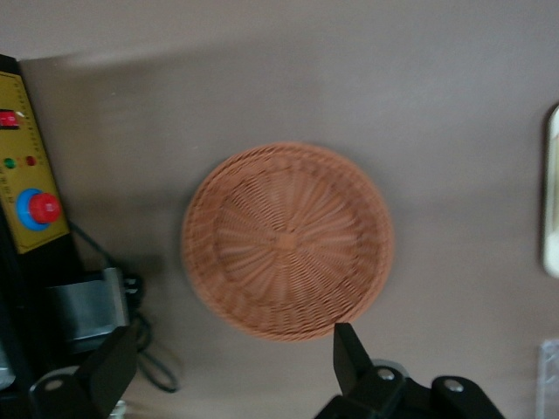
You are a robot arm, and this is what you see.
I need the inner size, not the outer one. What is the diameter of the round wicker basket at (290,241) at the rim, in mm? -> 277 mm.
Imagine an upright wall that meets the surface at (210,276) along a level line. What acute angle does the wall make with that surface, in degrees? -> 31 deg.
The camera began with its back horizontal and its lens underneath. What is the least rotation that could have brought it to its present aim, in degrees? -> 14 deg.
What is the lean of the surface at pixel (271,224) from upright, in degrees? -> 90 deg.
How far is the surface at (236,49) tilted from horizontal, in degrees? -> 0 deg.
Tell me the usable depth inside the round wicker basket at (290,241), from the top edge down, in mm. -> 43 mm.
